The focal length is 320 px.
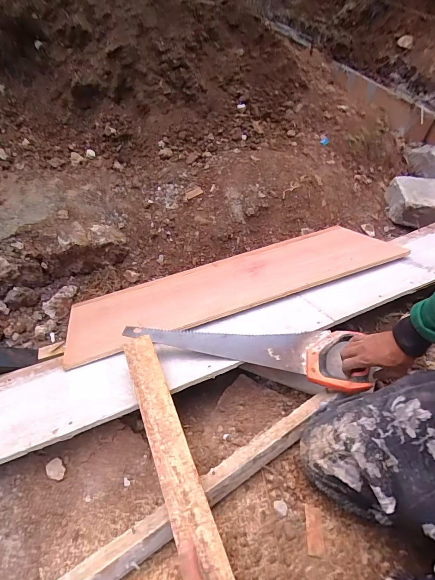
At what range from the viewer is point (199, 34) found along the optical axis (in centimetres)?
124.3

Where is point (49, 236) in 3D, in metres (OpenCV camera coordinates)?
(-0.487, -0.156, 0.925)

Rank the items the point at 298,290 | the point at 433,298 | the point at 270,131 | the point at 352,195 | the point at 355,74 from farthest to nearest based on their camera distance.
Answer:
the point at 355,74
the point at 270,131
the point at 352,195
the point at 298,290
the point at 433,298

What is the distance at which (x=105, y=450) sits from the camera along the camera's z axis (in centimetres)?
60.4

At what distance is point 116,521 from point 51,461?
161mm

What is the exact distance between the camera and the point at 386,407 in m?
0.489

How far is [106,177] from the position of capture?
43.62 inches

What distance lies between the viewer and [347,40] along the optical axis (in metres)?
2.112

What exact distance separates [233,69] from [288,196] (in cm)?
65.0

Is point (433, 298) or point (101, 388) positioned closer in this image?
point (433, 298)

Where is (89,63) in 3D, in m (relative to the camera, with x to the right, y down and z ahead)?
(-0.445, -0.789, 1.114)

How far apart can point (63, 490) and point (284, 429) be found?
0.408m

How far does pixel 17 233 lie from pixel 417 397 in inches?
40.35

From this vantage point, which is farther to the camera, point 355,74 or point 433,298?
point 355,74

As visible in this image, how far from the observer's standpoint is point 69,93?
1144 millimetres

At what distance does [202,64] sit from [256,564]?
5.073 ft

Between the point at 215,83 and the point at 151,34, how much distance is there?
30.3 cm

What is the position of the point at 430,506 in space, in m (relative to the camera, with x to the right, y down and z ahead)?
(0.258, 0.263, 0.388)

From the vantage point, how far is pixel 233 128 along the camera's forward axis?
52.89 inches

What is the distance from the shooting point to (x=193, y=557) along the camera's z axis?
407mm

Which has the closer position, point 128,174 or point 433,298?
point 433,298

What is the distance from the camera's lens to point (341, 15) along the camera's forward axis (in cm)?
217.2

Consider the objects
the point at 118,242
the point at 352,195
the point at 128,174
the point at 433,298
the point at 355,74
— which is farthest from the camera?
the point at 355,74
